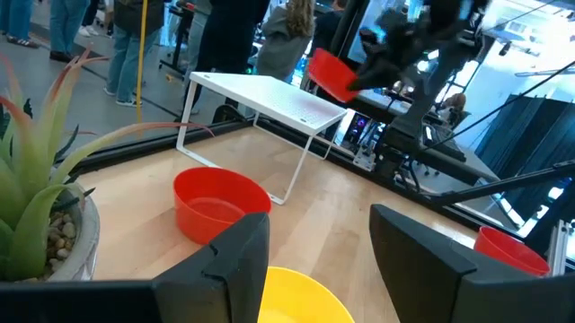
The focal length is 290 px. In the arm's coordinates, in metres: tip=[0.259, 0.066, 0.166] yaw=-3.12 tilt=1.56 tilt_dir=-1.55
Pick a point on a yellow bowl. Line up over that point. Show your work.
Yellow bowl: pixel (296, 296)
Spot straight below the gripper: below the image
Offset right in the image ≈ 0.049 m
Offset up in the image ≈ 0.110 m
Image right, in the arm's axes = (cos(yaw), sin(yaw)) = (cos(-3.12), sin(-3.12)) = (-1.000, -0.022)
Image up, in the arm's axes = (-sin(yaw), cos(yaw)) = (0.022, -1.000)
Move = offset right * image right + offset up * image up = 0.049 * (-1.000, -0.022) + 0.110 * (0.022, -1.000) = (-0.047, -0.111) m
Goal = tip + move = (0.259, 0.066) + (-0.047, -0.111) = (0.212, -0.045) m
Distance to move = sqrt((-0.047)^2 + (-0.111)^2) = 0.121 m
Lined up before the move (within 0.02 m)? 0.121 >= 0.02, so no
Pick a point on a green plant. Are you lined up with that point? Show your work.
Green plant: pixel (37, 187)
Spot straight below the gripper: below the image
Offset right in the image ≈ -0.141 m
Offset up in the image ≈ 0.054 m
Image right, in the arm's axes = (cos(yaw), sin(yaw)) = (cos(-3.12), sin(-3.12)) = (-1.000, -0.022)
Image up, in the arm's axes = (-sin(yaw), cos(yaw)) = (0.022, -1.000)
Move = offset right * image right + offset up * image up = -0.141 * (-1.000, -0.022) + 0.054 * (0.022, -1.000) = (0.142, -0.051) m
Goal = tip + move = (0.259, 0.066) + (0.142, -0.051) = (0.401, 0.015) m
Distance to move = sqrt(0.142^2 + (-0.051)^2) = 0.151 m
Lined up (within 0.02 m)? 0.151 >= 0.02, so no
